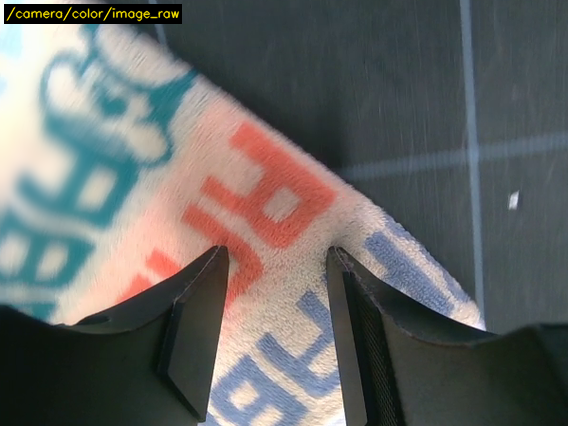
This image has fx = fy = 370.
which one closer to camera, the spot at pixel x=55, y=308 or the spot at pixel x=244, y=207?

spot at pixel x=244, y=207

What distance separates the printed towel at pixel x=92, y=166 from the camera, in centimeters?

14.8

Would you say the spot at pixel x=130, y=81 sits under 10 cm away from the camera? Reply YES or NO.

NO.

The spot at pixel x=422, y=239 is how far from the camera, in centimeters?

14.6

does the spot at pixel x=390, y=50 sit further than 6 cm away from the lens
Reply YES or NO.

YES.

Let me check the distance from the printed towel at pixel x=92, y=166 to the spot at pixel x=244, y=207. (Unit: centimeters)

6.3

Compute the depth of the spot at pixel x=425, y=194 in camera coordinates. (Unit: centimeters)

14.0

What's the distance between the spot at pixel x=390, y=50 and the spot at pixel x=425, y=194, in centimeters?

5.3

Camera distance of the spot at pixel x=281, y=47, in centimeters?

13.1

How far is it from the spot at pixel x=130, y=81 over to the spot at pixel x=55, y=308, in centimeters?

11.0

